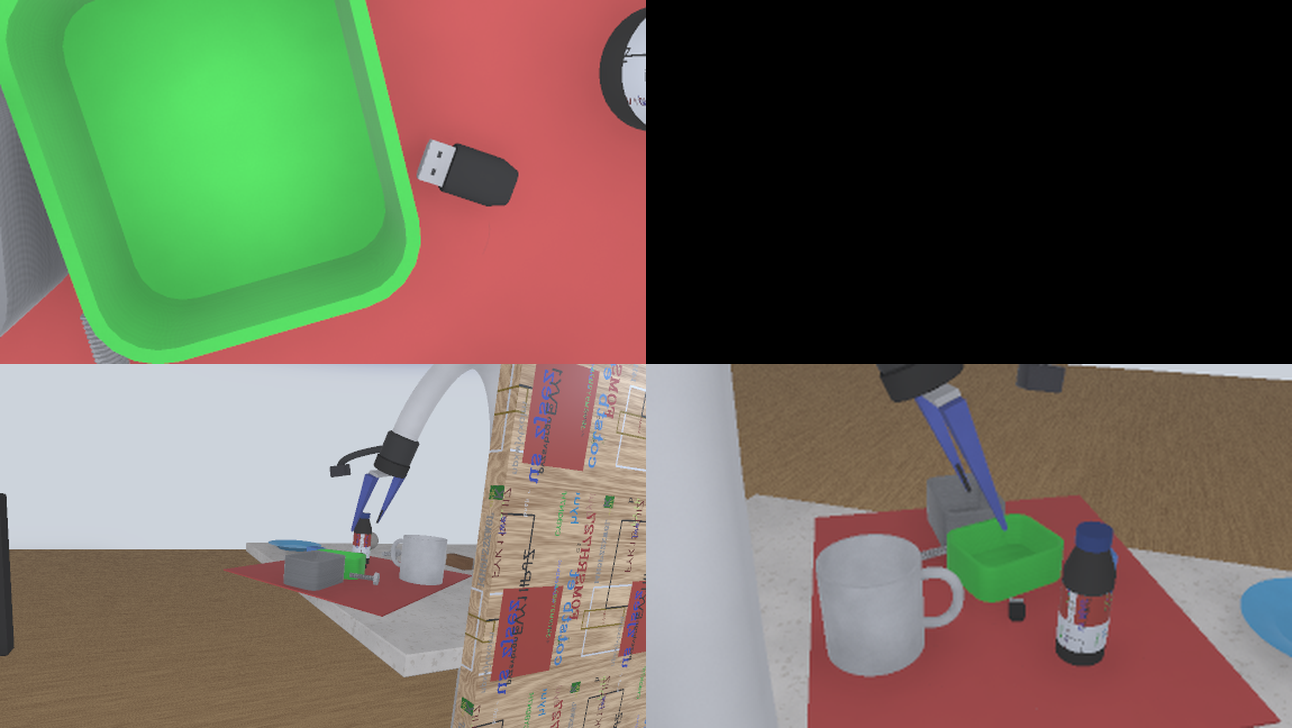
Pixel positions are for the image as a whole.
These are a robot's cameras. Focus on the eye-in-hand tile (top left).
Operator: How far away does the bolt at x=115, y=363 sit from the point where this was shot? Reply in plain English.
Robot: I'd say 7.8 inches.
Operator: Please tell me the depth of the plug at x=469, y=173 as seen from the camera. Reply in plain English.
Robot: 7.8 inches.
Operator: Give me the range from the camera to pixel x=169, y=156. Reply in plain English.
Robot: That's 7.8 inches.
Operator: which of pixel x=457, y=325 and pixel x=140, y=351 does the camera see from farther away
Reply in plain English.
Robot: It would be pixel x=457, y=325.
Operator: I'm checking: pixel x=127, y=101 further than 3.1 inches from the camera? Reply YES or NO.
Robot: YES
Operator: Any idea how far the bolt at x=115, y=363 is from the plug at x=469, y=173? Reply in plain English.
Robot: I'd say 5.1 inches.
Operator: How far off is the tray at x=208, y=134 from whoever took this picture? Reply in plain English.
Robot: 7.8 inches, roughly.
